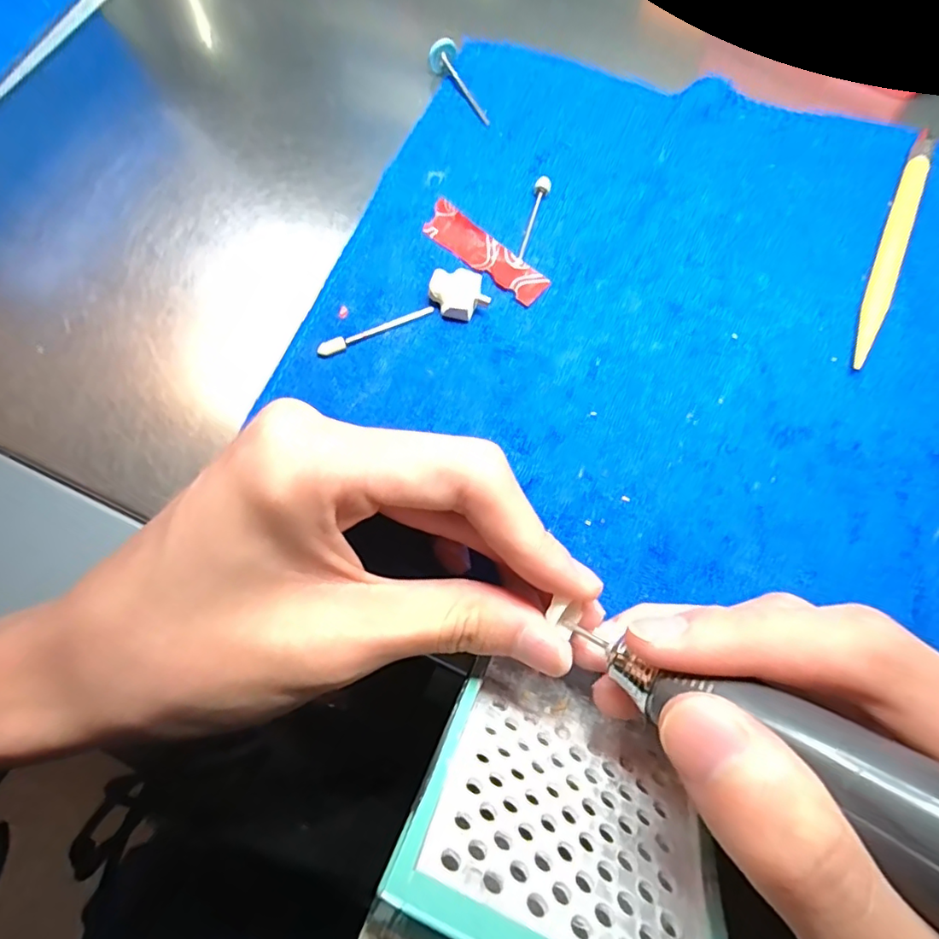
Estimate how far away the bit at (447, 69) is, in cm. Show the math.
Edge pixels: (445, 37), (485, 125)
Real size across the line of sight ~ 4.5 cm
Apparent size = sqrt((485 - 445)**2 + (125 - 37)**2) = 97 px
Focal length ~ 560 px
Depth = focal length * real size / apparent size = 560 * 4.5 / 97 = 26.0 cm
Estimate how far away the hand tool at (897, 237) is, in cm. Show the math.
Edge pixels: (926, 131), (855, 370)
Real size across the line of sight ~ 10.3 cm
Apparent size = sqrt((926 - 855)**2 + (370 - 131)**2) = 249 px
Depth = focal length * real size / apparent size = 560 * 10.3 / 249 = 23.2 cm
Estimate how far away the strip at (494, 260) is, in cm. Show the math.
Edge pixels: (433, 215), (539, 296)
Real size across the line of sight ~ 5.5 cm
Apparent size = sqrt((539 - 433)**2 + (296 - 215)**2) = 133 px
Depth = focal length * real size / apparent size = 560 * 5.5 / 133 = 23.2 cm
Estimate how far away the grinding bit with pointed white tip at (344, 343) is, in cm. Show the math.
Edge pixels: (316, 354), (433, 307)
Real size across the line of sight ~ 5.0 cm
Apparent size = sqrt((433 - 316)**2 + (354 - 307)**2) = 126 px
Depth = focal length * real size / apparent size = 560 * 5.0 / 126 = 22.2 cm
